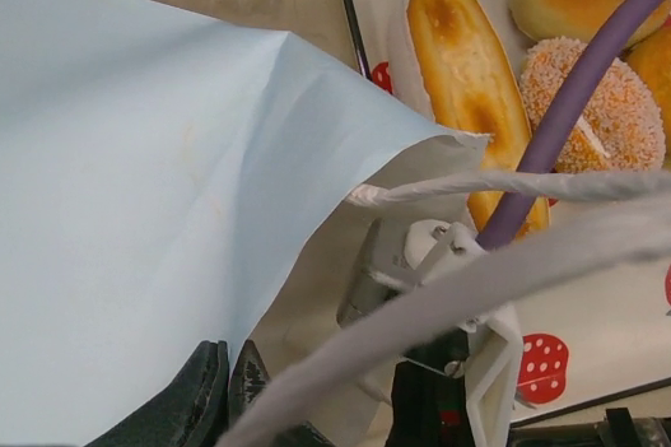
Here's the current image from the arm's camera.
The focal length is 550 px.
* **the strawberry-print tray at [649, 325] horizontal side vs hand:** right
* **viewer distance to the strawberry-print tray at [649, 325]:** 377 mm
